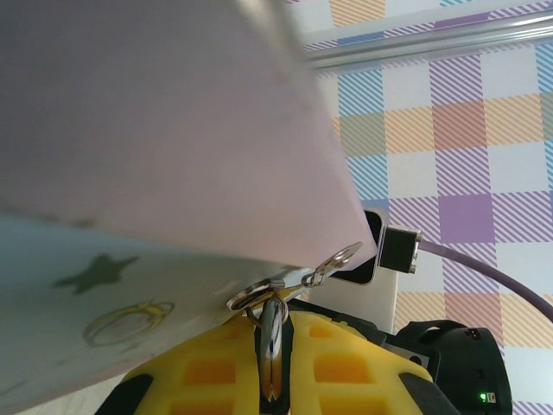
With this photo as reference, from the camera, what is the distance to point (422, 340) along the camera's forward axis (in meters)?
0.234

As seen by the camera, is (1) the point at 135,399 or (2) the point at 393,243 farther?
(2) the point at 393,243

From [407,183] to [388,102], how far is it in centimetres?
16.8

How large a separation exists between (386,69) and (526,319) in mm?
519

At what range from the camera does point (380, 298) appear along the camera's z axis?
0.195m

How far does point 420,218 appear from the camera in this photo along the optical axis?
632 mm

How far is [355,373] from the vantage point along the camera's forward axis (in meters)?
0.069

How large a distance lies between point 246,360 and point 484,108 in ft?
2.339

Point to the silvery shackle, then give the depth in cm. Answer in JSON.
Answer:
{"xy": [271, 345], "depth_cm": 7.0}

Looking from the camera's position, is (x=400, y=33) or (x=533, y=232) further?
(x=400, y=33)

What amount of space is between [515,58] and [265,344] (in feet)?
2.503

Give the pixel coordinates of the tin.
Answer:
(155, 130)

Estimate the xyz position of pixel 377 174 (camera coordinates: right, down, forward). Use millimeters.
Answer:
(207, -67, 664)

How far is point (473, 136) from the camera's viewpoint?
0.620 m

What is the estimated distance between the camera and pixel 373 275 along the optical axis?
18.8cm

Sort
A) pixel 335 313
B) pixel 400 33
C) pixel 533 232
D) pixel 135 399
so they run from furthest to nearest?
pixel 400 33, pixel 533 232, pixel 335 313, pixel 135 399

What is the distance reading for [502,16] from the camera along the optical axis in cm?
59.2

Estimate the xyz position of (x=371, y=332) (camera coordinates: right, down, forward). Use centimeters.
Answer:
(4.8, 5.9, 16.2)

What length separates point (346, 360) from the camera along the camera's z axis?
7.0cm
